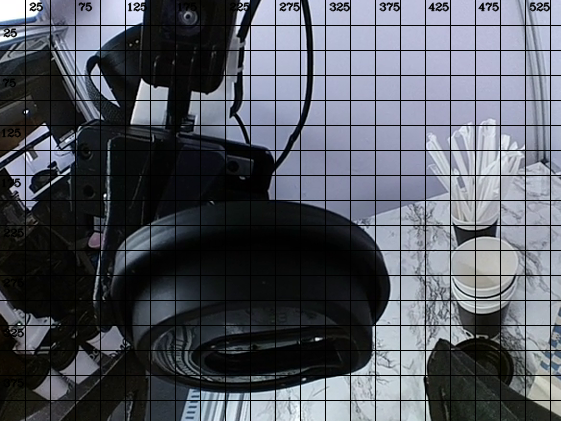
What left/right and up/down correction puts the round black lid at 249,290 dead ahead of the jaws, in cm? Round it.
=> 1 to the left / 4 up
